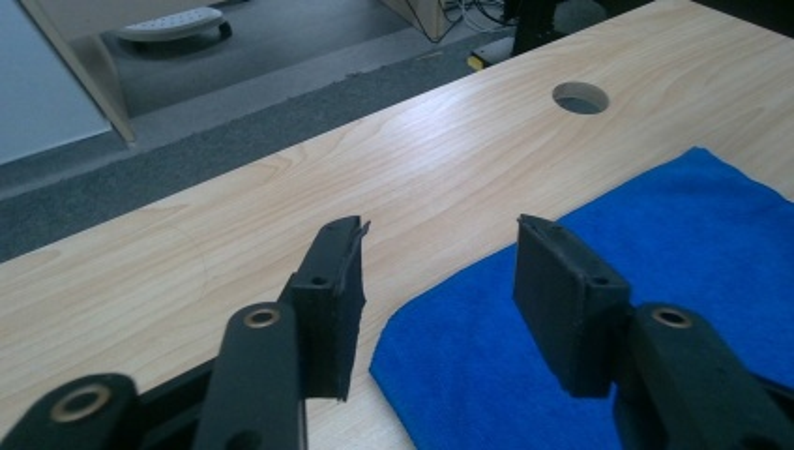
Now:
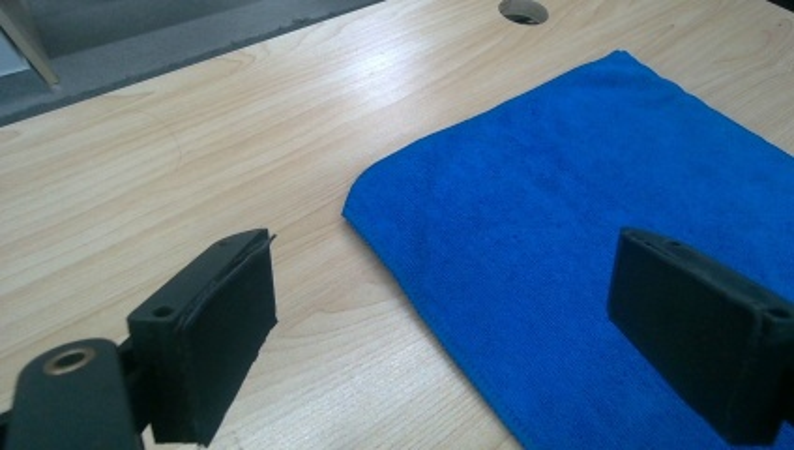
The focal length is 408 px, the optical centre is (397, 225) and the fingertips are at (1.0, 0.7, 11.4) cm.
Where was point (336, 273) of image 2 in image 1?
[360, 445]
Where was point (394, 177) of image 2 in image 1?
[430, 320]
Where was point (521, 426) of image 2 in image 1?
out of view
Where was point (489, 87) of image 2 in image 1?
[542, 195]
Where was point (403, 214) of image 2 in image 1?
[439, 375]
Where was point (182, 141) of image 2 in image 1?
[210, 264]
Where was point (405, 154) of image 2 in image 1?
[443, 291]
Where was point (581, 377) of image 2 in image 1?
out of view
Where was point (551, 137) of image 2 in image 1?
[617, 263]
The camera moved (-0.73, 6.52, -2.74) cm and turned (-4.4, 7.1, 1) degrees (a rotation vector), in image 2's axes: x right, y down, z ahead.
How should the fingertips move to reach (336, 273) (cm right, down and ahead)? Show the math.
Match in image 1: (360, 445)
Lens distortion: small
Without the rotation = (360, 445) rotated by (4.4, -7.1, -1) degrees = (314, 411)
Shift in y = 411 - 273 = 138 px
Pixels from centre = 411 - 225 = 186 px
Depth = (focal length · move down - pixels from centre · move ahead) / shift = (408 · 6.52 - 186 · (-2.74)) / 138 = (2660.16 - (-509.64)) / 138 = 3169.8 / 138 = 23.0 cm
Right of the camera = (x - centre x) · depth / focal length = (336 - 397) · 23.0 / 408 = -3.4 cm
Down from the camera = (y - centre y) · depth / focal length = (273 - 225) · 23.0 / 408 = 2.7 cm
Offset = (right, down, depth) - fingertips = (-3.4, 2.7, 23.0) - (1.0, 0.7, 11.4) = (-4.4, 2.0, 11.6) cm
Between the fingers? no
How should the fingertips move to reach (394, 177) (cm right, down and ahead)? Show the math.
Match in image 1: (430, 320)
Lens distortion: small
Without the rotation = (430, 320) rotated by (4.4, -7.1, -1) degrees = (381, 287)
Shift in y = 287 - 177 = 110 px
Pixels from centre = 287 - 225 = 62 px
Depth = (focal length · move down - pixels from centre · move ahead) / shift = (408 · 6.52 - 62 · (-2.74)) / 110 = (2660.16 - (-169.88)) / 110 = 2830.04 / 110 = 25.7 cm
Right of the camera = (x - centre x) · depth / focal length = (394 - 397) · 25.7 / 408 = -0.2 cm
Down from the camera = (y - centre y) · depth / focal length = (177 - 225) · 25.7 / 408 = -3.0 cm
Offset = (right, down, depth) - fingertips = (-0.2, -3.0, 25.7) - (1.0, 0.7, 11.4) = (-1.2, -3.7, 14.3) cm
Between the fingers? no
